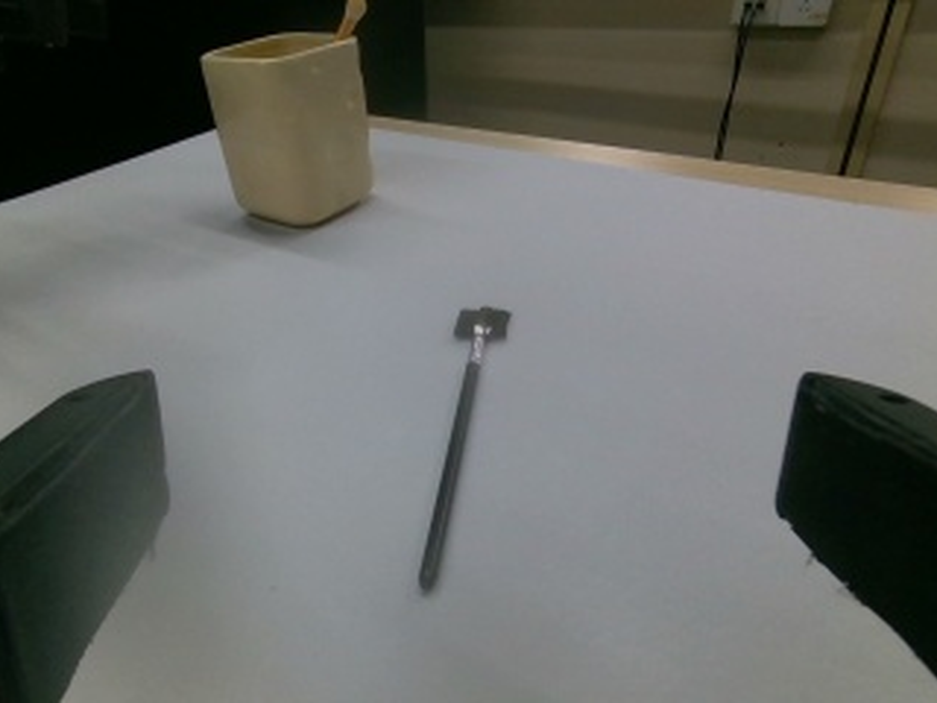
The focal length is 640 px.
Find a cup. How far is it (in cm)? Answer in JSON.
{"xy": [285, 86], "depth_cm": 38.1}
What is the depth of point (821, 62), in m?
1.25
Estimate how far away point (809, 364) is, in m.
0.27
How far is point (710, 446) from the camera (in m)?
0.23
